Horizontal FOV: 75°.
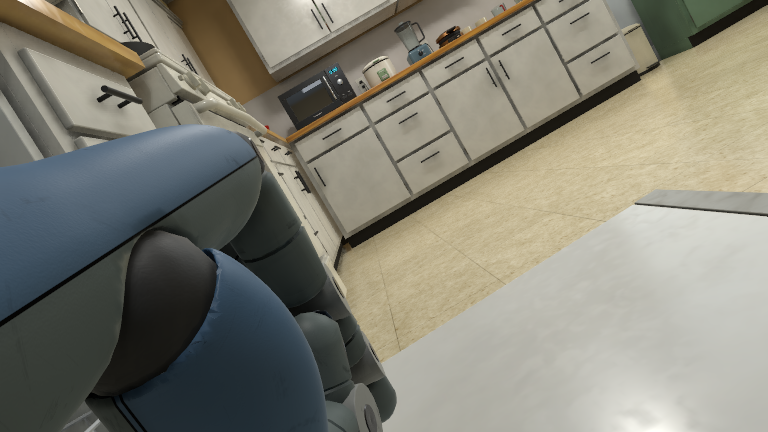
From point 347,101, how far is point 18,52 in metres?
2.898

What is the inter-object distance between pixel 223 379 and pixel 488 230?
1.820 metres

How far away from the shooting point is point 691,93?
221.0cm

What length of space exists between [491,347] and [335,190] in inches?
118.91

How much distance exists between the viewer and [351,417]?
0.181m

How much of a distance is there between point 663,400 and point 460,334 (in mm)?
328

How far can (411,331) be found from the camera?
1.299 metres

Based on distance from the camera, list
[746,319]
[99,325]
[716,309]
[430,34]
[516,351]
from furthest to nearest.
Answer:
1. [430,34]
2. [516,351]
3. [716,309]
4. [746,319]
5. [99,325]

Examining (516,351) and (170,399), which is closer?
(170,399)

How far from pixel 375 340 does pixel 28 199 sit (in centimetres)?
134.6

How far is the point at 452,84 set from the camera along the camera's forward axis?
3.532 m

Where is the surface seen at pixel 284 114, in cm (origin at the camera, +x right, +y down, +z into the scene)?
(-80.9, -82.5, 408.3)

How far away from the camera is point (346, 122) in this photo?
3.515m

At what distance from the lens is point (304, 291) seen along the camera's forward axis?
211 millimetres

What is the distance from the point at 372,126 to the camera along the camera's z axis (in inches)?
139.47

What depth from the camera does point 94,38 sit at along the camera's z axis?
93.5 cm

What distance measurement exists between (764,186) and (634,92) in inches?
100.34

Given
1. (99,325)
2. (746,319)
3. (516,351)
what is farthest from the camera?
(516,351)

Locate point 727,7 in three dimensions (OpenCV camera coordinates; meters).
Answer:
(2.528, -1.535, 3.698)

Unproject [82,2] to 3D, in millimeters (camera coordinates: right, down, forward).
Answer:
(-1211, -857, 2017)

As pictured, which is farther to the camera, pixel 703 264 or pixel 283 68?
pixel 283 68

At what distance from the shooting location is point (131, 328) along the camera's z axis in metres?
0.101

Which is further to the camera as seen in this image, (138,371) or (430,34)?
(430,34)
